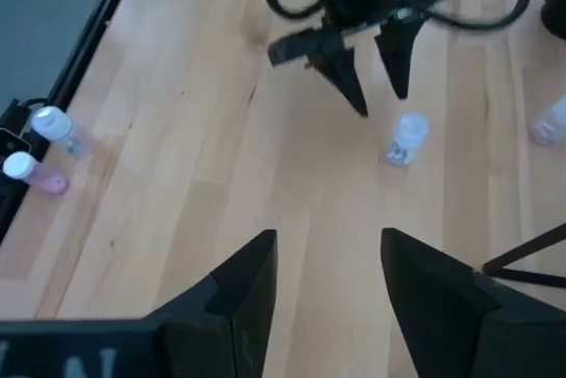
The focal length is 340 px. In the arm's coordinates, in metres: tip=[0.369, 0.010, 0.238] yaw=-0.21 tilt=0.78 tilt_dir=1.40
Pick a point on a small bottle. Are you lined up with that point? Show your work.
Small bottle: at (23, 168)
Where the gripper would land if it went straight down: (317, 308)
Error right in the picture ≈ -0.288 m
Error up in the picture ≈ 0.123 m
Picture right, in the arm's axes = (cos(yaw), sin(yaw)) = (cos(-0.21), sin(-0.21)) = (0.978, -0.208)
Picture up, in the arm's axes = (-sin(yaw), cos(yaw)) = (0.208, 0.978)
Move = error right * picture right + error up * picture up = -0.288 * (0.978, -0.208) + 0.123 * (0.208, 0.978) = (-0.256, 0.180) m
New position = tip + move = (0.369, 0.010) + (-0.256, 0.180) = (0.113, 0.190) m
Length of the move = sqrt((-0.256)^2 + 0.180^2) = 0.313 m
Lined up (within 0.02 m)? 0.313 >= 0.02, so no
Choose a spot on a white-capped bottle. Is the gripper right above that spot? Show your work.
White-capped bottle: at (51, 122)
Where the gripper would land if it went straight down: (317, 308)
Error right in the picture ≈ -0.276 m
Error up in the picture ≈ 0.176 m
Picture right, in the arm's axes = (cos(yaw), sin(yaw)) = (cos(-0.21), sin(-0.21)) = (0.978, -0.208)
Picture up, in the arm's axes = (-sin(yaw), cos(yaw)) = (0.208, 0.978)
Move = error right * picture right + error up * picture up = -0.276 * (0.978, -0.208) + 0.176 * (0.208, 0.978) = (-0.233, 0.230) m
New position = tip + move = (0.369, 0.010) + (-0.233, 0.230) = (0.136, 0.240) m
Length of the move = sqrt((-0.233)^2 + 0.230^2) = 0.327 m
Lined up (within 0.02 m)? 0.327 >= 0.02, so no
